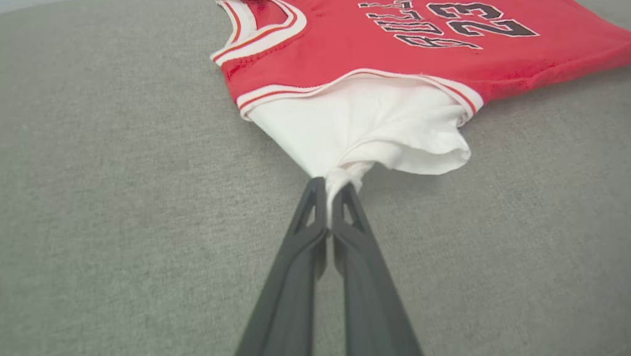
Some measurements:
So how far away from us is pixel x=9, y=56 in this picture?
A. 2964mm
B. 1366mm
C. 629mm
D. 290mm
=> D
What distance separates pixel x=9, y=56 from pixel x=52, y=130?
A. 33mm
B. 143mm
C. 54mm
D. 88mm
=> B
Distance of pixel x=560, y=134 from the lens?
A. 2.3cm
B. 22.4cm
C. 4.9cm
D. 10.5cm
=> B
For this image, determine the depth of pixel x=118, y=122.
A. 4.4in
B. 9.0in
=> B
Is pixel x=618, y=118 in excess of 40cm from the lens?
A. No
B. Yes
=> A
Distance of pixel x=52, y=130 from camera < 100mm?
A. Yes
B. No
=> B
